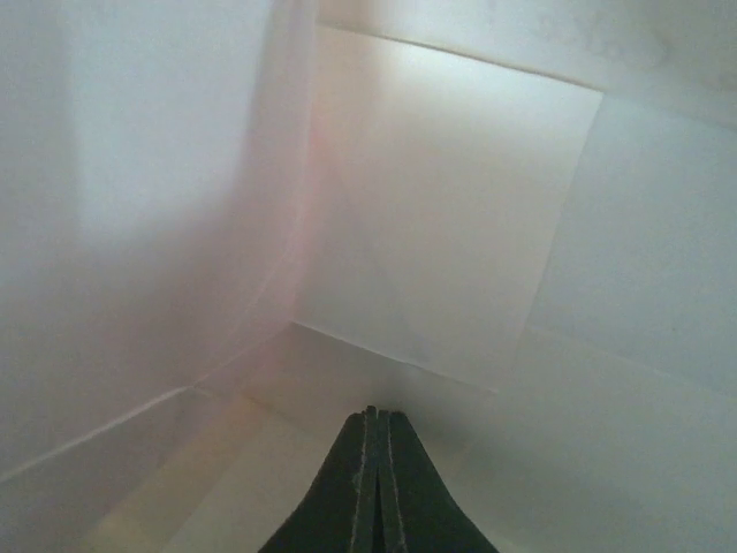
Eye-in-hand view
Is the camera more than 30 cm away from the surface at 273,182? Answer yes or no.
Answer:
No
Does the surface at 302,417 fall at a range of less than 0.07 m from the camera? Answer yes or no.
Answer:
No
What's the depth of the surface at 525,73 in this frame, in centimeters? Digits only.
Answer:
9.9
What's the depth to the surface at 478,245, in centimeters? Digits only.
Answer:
11.0
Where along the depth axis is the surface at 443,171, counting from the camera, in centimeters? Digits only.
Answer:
10.8
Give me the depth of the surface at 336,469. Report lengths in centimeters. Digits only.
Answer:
6.9
